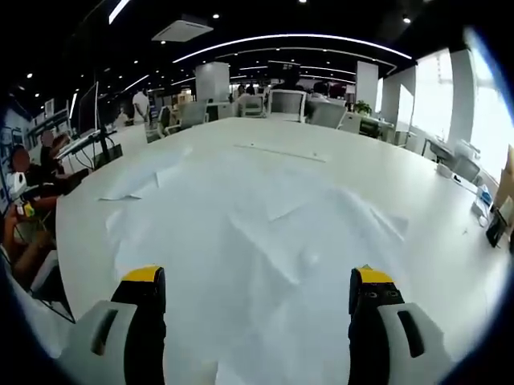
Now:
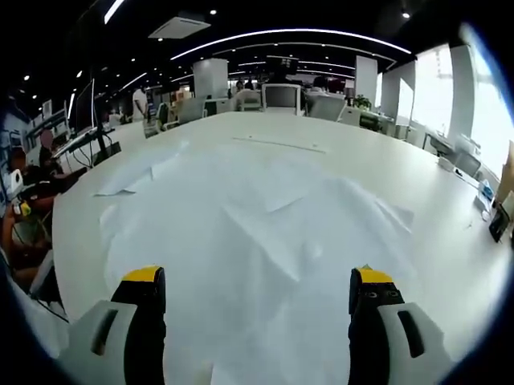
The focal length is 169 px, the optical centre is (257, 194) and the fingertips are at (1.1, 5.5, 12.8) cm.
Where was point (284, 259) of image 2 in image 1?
[284, 264]
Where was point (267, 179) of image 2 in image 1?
[268, 187]
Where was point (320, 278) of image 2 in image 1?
[317, 282]
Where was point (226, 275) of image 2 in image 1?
[229, 278]
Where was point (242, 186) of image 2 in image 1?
[245, 194]
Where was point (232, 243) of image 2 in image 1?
[234, 249]
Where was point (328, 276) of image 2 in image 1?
[325, 280]
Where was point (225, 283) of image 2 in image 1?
[227, 286]
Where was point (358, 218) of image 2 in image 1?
[354, 226]
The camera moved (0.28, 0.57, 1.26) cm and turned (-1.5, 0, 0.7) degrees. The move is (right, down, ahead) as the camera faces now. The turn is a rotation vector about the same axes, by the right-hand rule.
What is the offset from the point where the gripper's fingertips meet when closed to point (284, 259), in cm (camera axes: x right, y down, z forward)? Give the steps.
Match in image 1: (284, 264)
Lens distortion: small
Without the rotation = (284, 264) rotated by (1.5, 0, -0.7) degrees = (285, 259)
Disparity in x = 285 - 284 = 1 px, too small to triangulate
Depth by eye: about 15.6 cm
Right of the camera: about 2.7 cm
Down from the camera: about 6.4 cm
Offset = (right, down, depth) - fingertips = (2.7, 6.4, 15.6) - (1.1, 5.5, 12.8) = (1.6, 0.9, 2.8) cm
Would the fingertips close on that exact spot? no
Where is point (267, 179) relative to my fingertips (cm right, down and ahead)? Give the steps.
Match in image 1: (268, 187)
Lens distortion: small
Without the rotation = (268, 187) rotated by (1.5, 0, -0.7) degrees = (268, 182)
Disparity in y = 182 - 179 = 3 px, too small to triangulate
Depth by eye: about 28.4 cm
Right of the camera = (x - centre x) * depth / focal length = (267 - 257) * 28.4 / 169 = 1.7 cm
Down from the camera = (y - centre y) * depth / focal length = (179 - 194) * 28.4 / 169 = -2.5 cm
Offset = (right, down, depth) - fingertips = (1.7, -2.5, 28.4) - (1.1, 5.5, 12.8) = (0.6, -8.0, 15.6) cm
Would the fingertips close on that exact spot? no
